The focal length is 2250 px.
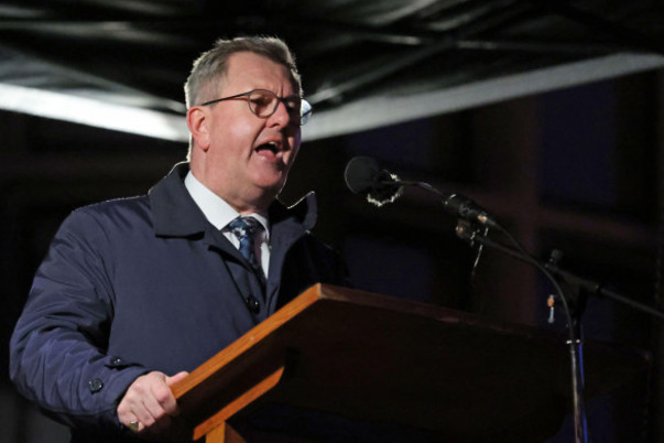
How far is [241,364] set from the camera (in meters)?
3.88

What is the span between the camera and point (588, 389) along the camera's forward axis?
15.5 ft

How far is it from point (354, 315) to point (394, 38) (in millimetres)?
6280

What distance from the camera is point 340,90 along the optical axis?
10.7 m

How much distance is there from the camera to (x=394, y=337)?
3.93 m

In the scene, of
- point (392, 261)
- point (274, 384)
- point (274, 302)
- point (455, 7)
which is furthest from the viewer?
point (392, 261)

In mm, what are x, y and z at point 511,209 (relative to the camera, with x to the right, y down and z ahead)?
(903, -58, 11301)

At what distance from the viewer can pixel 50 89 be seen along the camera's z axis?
1025 cm

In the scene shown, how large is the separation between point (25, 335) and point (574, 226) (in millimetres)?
6837

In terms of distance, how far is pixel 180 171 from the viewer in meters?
6.14

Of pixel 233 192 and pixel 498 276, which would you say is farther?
pixel 498 276

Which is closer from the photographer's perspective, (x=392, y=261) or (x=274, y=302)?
(x=274, y=302)

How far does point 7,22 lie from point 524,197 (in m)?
3.16

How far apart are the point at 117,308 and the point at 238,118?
3.12 feet

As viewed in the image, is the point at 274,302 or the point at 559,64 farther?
the point at 559,64

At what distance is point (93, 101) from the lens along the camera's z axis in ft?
34.3

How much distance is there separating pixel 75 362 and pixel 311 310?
1.05 metres

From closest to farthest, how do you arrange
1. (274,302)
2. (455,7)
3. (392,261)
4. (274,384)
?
(274,384)
(274,302)
(455,7)
(392,261)

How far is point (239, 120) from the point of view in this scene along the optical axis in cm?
597

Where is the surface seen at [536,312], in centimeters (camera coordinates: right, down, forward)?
(102, 45, 1115)

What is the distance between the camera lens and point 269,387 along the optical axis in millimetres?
3980

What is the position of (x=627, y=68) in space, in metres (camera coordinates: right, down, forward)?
(1.31, -0.68, 10.01)

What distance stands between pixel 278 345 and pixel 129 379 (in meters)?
0.53
